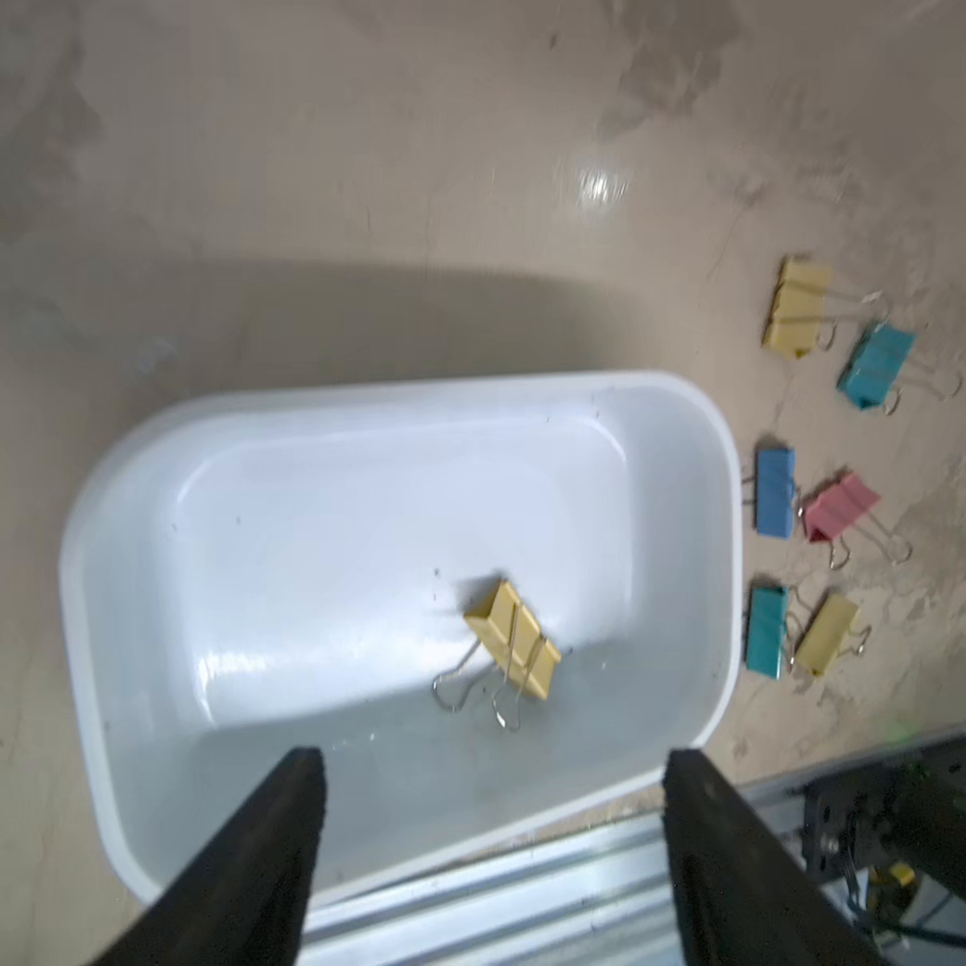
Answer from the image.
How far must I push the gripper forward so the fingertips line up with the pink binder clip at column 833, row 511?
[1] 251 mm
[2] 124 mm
[1] 251 mm
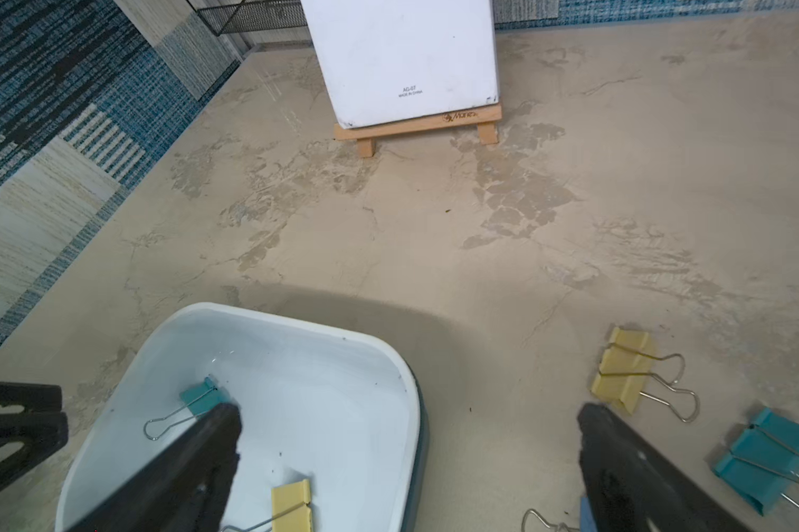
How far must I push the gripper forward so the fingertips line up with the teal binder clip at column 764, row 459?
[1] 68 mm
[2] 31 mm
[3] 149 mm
[1] 68 mm
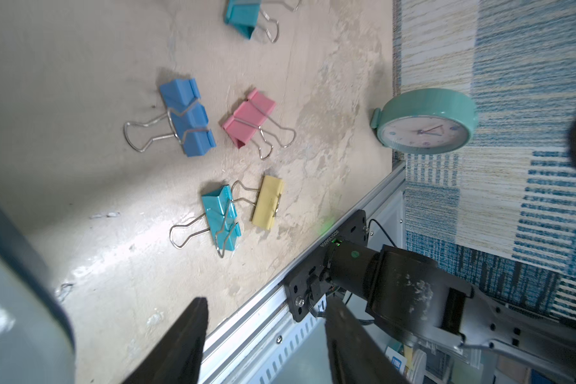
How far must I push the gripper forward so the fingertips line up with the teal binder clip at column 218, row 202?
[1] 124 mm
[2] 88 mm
[2] 88 mm
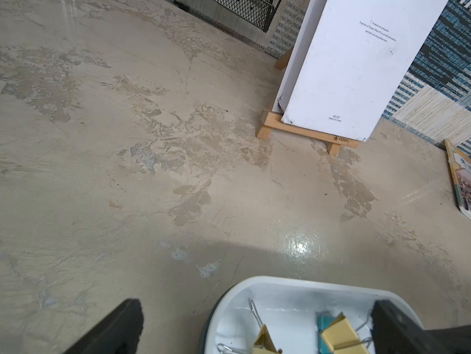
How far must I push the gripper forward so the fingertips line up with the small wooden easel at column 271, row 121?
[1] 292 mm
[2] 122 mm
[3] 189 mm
[1] 292 mm
